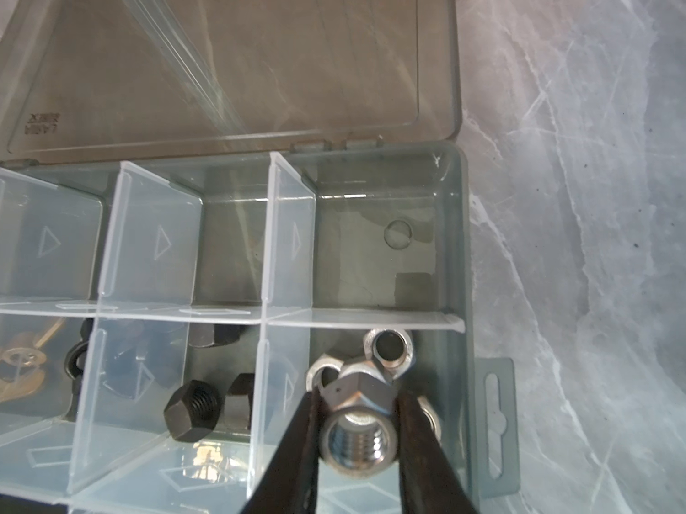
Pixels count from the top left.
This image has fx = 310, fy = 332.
1. How far should I advance the hand so its fingertips are level with the silver nut near (398, 366) in centimetres? Spell it out.
Four centimetres.
2. Do I correct left or right to get aligned with the silver nut near (398, 366)?
Right.
